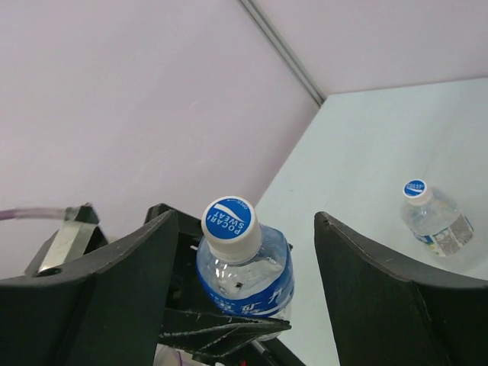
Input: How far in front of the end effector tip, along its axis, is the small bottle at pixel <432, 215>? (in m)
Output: In the pointing direction, the distance still to close between the jaws and the small bottle at pixel <432, 215> is 0.13 metres.
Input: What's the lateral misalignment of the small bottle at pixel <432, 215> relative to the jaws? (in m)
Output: The off-center distance of the small bottle at pixel <432, 215> from the gripper centerline is 0.24 metres right.
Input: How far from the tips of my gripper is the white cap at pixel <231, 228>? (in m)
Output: The gap between the jaw tips and the white cap at pixel <231, 228> is about 0.01 metres.
